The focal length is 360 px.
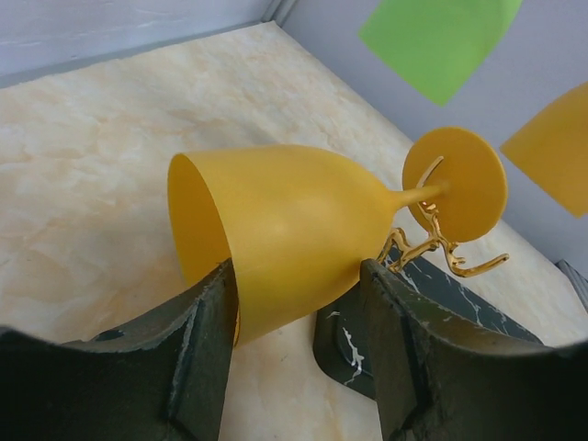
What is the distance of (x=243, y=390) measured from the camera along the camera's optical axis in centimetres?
16.6

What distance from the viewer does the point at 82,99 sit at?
21.9 cm

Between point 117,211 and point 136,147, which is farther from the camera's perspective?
point 136,147

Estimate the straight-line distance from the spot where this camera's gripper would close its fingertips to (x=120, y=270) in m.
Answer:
0.086

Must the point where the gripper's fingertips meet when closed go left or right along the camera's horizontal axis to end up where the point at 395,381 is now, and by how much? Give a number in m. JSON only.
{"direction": "right", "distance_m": 0.025}

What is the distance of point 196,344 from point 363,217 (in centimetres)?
8.6

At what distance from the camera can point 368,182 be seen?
0.532 ft

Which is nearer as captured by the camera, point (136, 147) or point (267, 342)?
point (267, 342)

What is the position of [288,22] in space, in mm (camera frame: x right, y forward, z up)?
(-17, 618, 345)

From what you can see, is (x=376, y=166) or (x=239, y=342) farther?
(x=376, y=166)

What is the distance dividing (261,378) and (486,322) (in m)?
0.227

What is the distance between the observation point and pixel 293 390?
7.18 inches

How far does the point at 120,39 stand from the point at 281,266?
268mm

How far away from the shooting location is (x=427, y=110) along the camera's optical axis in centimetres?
63.9

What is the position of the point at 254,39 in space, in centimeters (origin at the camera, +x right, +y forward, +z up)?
(-5.9, 46.8, 23.8)

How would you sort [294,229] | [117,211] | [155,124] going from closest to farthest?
[294,229] → [117,211] → [155,124]

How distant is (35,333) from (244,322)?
8.0 cm

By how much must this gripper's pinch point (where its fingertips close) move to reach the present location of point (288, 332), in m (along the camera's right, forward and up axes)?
(-0.007, 0.054, -0.044)

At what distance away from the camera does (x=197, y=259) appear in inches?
6.73

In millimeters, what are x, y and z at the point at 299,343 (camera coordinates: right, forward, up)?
(0, 203, -69)

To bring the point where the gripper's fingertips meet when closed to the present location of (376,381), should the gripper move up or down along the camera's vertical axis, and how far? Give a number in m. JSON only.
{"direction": "down", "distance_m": 0.034}

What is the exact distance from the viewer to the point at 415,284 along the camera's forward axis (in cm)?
28.1

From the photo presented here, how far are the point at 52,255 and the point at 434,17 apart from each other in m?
0.239

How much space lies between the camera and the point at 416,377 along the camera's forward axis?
7.7 cm

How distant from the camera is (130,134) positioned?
225mm

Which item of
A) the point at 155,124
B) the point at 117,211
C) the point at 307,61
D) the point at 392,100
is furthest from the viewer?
the point at 392,100

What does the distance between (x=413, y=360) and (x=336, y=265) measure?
62mm
